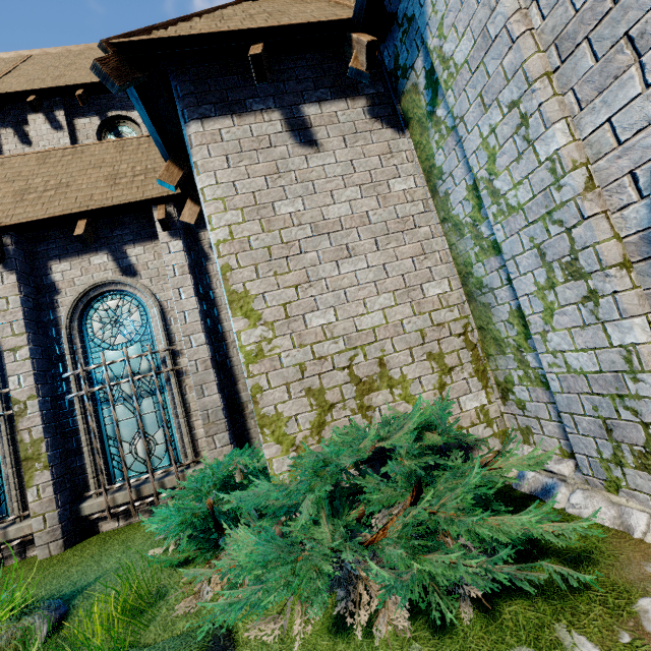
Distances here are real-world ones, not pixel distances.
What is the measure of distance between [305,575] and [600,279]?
9.14ft

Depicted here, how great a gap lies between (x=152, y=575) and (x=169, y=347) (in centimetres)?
379

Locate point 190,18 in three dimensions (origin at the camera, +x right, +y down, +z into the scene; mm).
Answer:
(-2015, -4586, 4867)

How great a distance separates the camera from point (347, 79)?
15.2 ft

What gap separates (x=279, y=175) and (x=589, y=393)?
13.4 ft

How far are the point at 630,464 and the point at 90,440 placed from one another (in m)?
7.75

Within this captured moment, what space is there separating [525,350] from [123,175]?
27.9ft

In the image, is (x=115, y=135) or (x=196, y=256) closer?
(x=196, y=256)

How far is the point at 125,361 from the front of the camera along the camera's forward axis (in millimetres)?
6535

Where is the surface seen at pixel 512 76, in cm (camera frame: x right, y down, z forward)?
(149, -199, 261)

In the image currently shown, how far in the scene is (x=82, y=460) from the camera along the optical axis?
6.09m

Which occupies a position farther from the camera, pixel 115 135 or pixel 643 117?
pixel 115 135

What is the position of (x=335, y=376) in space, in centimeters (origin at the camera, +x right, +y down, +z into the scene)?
(12, 62, 395)

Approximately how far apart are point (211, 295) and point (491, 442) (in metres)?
5.71

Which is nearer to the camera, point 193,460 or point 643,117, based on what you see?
point 643,117

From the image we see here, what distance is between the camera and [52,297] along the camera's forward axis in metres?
6.47

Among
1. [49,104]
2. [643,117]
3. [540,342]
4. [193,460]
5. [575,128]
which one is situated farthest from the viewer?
[49,104]

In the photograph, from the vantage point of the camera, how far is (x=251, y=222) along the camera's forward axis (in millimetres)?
4121

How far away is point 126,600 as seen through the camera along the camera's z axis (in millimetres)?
3621

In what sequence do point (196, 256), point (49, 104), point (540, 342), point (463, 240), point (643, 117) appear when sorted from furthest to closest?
point (49, 104) → point (196, 256) → point (463, 240) → point (540, 342) → point (643, 117)

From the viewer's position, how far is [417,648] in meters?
2.18

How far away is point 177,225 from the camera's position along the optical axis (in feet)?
21.6

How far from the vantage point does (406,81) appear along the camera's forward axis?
4340 mm
